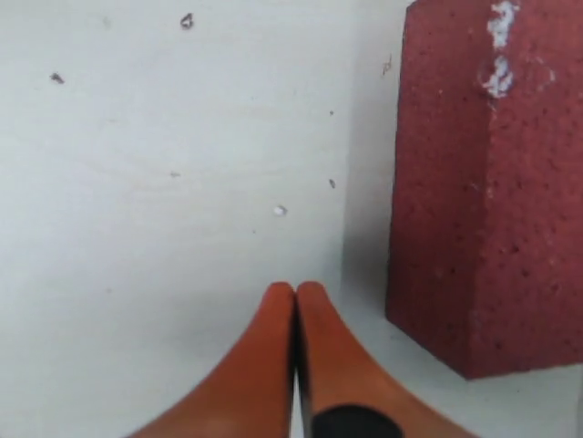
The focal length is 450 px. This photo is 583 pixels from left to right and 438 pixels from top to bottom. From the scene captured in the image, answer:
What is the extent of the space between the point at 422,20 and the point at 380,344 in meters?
0.12

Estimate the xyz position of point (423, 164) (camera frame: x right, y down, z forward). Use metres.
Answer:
(0.045, -0.011, 0.152)

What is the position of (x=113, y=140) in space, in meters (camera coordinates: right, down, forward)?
(-0.056, -0.018, 0.142)

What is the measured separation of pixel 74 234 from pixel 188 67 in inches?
2.51

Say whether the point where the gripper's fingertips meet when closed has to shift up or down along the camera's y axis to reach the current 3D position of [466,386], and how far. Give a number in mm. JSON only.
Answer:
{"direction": "down", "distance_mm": 48}

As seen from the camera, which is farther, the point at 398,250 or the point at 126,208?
the point at 398,250

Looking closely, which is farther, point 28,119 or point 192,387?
point 192,387

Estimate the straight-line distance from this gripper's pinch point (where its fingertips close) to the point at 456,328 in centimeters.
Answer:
5.2

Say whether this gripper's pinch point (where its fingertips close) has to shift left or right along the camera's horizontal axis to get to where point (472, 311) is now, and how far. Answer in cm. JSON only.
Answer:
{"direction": "right", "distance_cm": 5.1}

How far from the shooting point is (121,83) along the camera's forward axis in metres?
0.14

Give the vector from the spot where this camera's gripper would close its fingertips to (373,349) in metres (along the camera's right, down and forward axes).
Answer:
(0.031, 0.028, 0.058)

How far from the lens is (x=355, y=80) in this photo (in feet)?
0.53

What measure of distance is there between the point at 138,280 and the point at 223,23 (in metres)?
0.09

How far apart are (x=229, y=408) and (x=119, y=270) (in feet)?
0.31

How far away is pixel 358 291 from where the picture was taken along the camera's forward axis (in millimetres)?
173

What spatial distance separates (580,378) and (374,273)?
122 millimetres

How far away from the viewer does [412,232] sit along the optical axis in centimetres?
15.9

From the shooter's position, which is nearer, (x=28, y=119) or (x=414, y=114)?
(x=28, y=119)

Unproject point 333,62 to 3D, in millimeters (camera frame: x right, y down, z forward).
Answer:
(15, -48, 158)

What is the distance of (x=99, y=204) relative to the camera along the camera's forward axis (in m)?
0.14

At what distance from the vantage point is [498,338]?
132 mm

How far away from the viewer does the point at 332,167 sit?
0.535 ft

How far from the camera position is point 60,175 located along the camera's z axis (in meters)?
0.14

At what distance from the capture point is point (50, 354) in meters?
0.14

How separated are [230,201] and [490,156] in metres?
0.08
